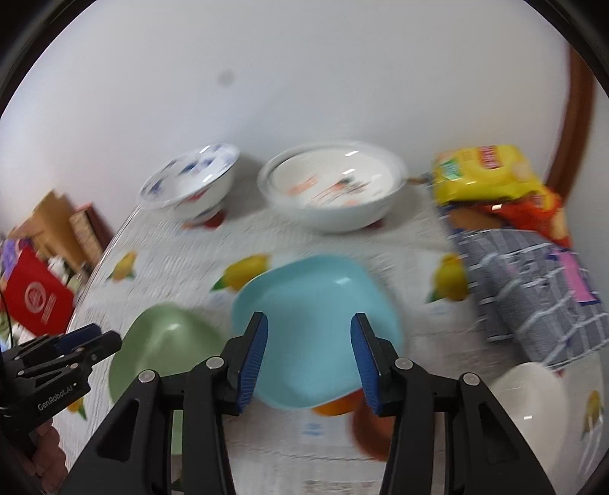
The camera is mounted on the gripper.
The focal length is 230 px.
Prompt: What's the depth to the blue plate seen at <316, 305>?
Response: 234mm or so.

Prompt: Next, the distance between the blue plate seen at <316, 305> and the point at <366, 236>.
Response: I get 120mm.

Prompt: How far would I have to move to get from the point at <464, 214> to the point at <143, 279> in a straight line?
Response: ~495mm

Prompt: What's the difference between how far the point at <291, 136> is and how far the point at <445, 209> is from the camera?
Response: The gap is 56mm.

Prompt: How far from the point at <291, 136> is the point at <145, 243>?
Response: Roughly 317mm.

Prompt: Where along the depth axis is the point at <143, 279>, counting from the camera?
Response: Approximately 285mm.

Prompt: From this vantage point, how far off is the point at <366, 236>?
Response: About 299mm from the camera.

